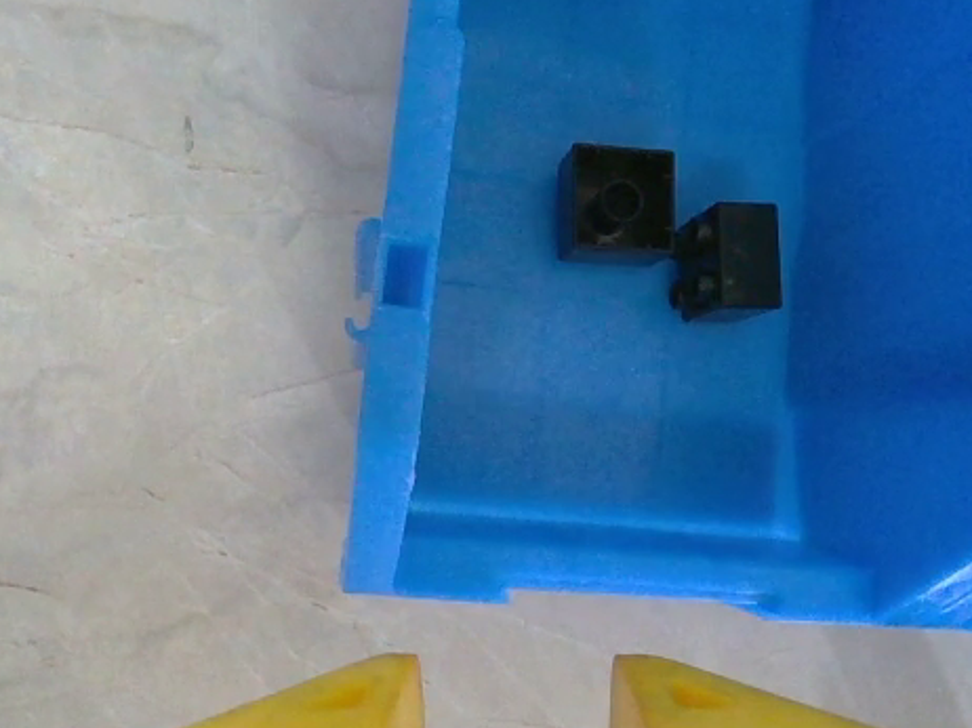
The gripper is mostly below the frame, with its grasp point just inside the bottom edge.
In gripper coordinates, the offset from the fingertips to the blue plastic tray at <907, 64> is 11.3 centimeters to the right, 5.3 centimeters up and 18.1 centimeters forward.
